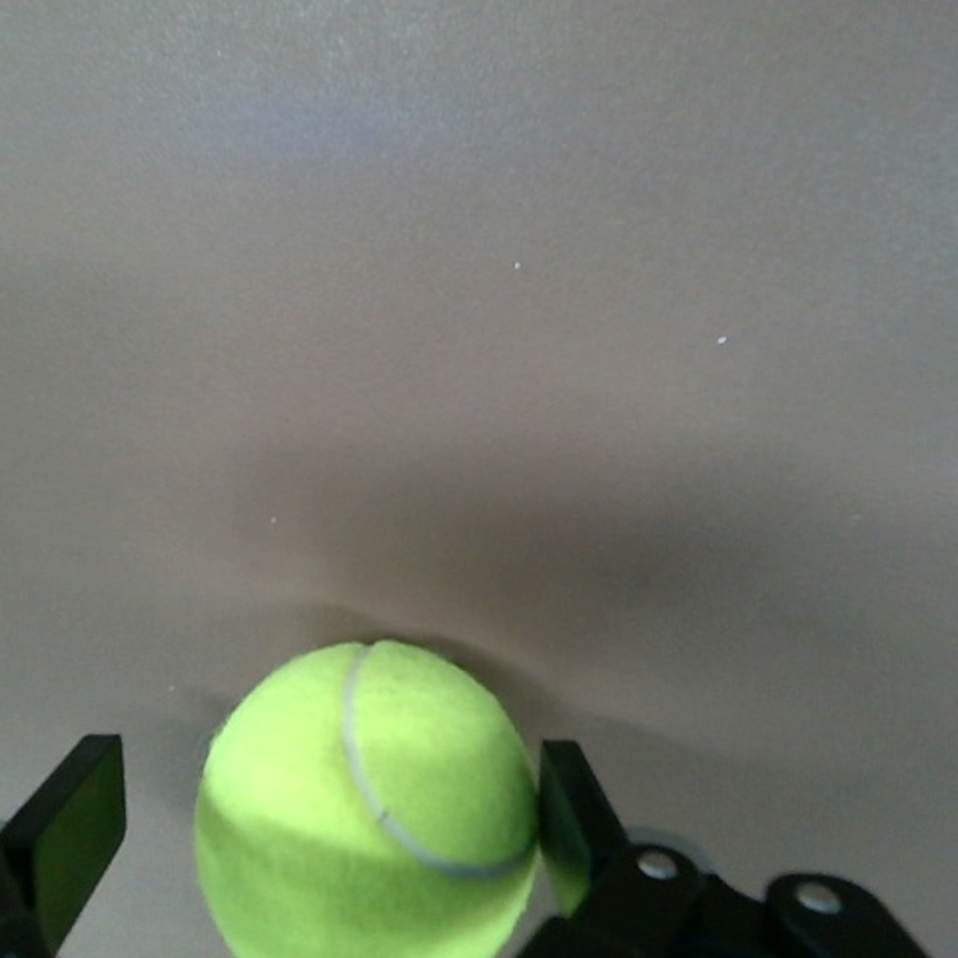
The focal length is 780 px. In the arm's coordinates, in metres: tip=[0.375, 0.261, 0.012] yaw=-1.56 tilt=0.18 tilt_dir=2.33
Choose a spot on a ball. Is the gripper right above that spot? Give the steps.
Ball: at (370, 799)
Spot straight below the gripper: (337, 763)
Error right in the image ≈ 0.012 m
Error up in the image ≈ 0.018 m (measured in the arm's xy plane; from this camera angle, the point appears below the landing spot)
Image right, in the arm's axes = (cos(yaw), sin(yaw)) = (cos(-1.56), sin(-1.56)) = (0.011, -1.000)
Image up, in the arm's axes = (-sin(yaw), cos(yaw)) = (1.000, 0.011)
Move = error right · image right + error up · image up = 0.012 · (0.011, -1.000) + 0.018 · (1.000, 0.011) = (0.018, -0.012) m
Target = tip + move = (0.375, 0.261) + (0.018, -0.012) = (0.393, 0.249) m
Length of the move = √(0.018² + (-0.012)²) = 0.022 m
Lined up (within 0.02 m)? 0.022 ≥ 0.02, so no
